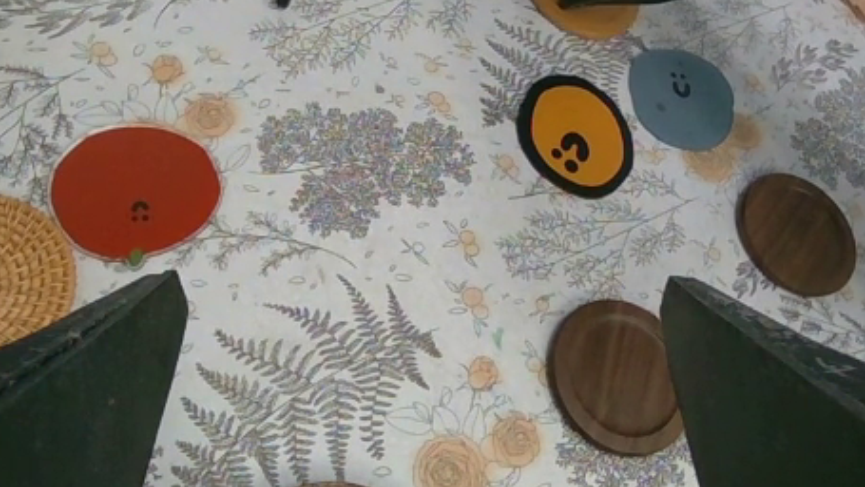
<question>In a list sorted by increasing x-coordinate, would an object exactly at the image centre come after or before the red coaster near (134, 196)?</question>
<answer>after</answer>
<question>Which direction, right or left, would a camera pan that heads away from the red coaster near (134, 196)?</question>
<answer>right</answer>
